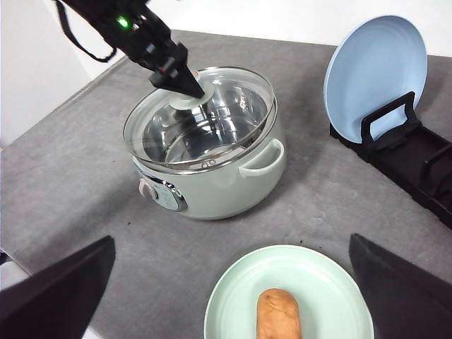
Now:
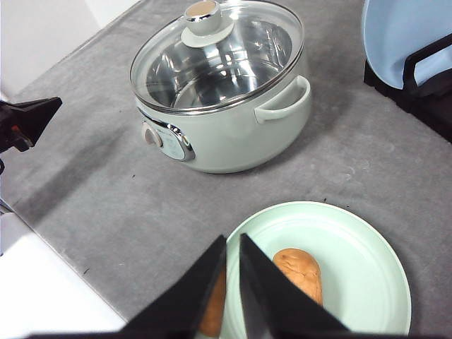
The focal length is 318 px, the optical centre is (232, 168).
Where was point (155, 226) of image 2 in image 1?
[151, 271]
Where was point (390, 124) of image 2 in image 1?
[353, 173]
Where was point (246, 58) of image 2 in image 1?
[228, 115]
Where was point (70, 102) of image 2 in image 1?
[65, 152]
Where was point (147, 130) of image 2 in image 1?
[145, 185]
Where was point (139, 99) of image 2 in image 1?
[135, 157]
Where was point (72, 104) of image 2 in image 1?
[67, 154]
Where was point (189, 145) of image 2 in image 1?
[181, 196]
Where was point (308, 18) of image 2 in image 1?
[280, 75]
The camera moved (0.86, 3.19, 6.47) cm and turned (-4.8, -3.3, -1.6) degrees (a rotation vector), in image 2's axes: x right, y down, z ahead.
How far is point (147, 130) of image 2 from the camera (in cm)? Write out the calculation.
Match in image 1: (145, 185)
Lens distortion: small
With the camera's turn undone = (145, 185) rotated by (4.8, 3.3, 1.6) degrees = (164, 156)
Parallax in y = 156 - 130 = 26 px
Pixels from centre = 156 - 168 = -12 px
Depth = (focal length * move down - pixels from centre * move ahead) / parallax = (318 * 3.19 - (-12) * 6.47) / 26 = (1014.42 - (-77.64)) / 26 = 1092.06 / 26 = 42.0 cm
